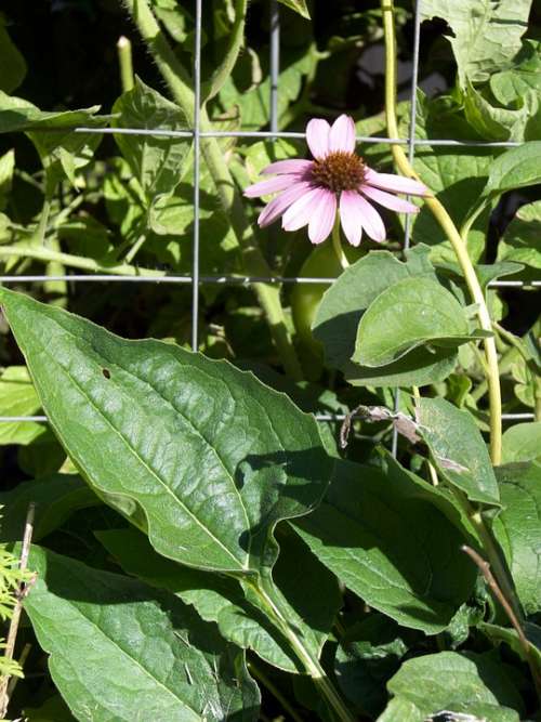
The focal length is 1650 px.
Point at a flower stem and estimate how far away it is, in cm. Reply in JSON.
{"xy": [339, 245], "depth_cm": 78.7}
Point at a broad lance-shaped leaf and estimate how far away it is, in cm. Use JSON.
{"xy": [233, 599], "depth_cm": 74.3}
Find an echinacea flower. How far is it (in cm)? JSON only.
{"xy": [331, 188], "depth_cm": 77.2}
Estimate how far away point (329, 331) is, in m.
0.762
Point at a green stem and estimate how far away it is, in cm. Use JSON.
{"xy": [126, 63], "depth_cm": 84.3}
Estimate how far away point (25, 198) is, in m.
0.970
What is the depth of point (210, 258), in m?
0.869
